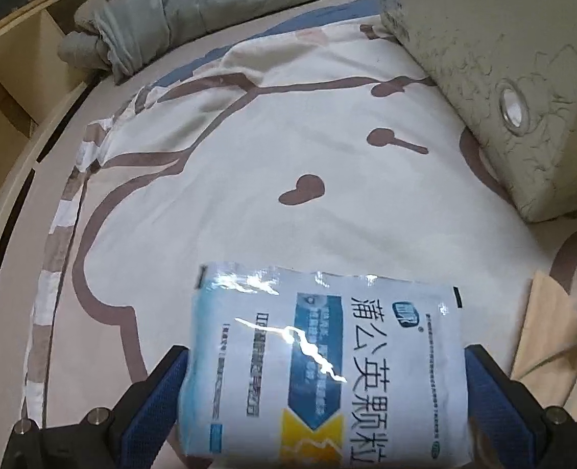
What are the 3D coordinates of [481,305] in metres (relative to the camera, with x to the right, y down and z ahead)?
(0.077, 0.027, 0.106)

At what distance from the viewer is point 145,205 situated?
201mm

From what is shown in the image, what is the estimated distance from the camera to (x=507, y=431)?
5.6cm

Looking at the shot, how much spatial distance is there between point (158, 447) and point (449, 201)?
0.157 metres

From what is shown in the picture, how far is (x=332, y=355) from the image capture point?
0.087m

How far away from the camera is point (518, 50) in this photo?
0.077 m

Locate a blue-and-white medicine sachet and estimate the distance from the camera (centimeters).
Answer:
(320, 363), 8.5 centimeters

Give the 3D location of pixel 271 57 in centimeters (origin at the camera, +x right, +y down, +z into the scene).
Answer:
(-1.9, -16.0, 25.2)

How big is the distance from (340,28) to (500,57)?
0.697 ft

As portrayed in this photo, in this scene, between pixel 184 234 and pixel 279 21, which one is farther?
pixel 279 21

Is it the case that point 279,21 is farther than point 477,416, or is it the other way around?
point 279,21

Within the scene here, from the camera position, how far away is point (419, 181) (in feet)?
0.490

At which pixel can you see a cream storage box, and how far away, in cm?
(532, 53), 7.0 cm

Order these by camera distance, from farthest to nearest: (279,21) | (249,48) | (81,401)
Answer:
(279,21) > (249,48) > (81,401)

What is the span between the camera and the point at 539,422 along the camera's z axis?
49 millimetres

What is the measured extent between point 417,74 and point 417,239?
0.147 metres

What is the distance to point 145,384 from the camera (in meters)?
0.083

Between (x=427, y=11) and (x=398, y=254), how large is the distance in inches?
5.92

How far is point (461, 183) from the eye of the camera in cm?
14.0
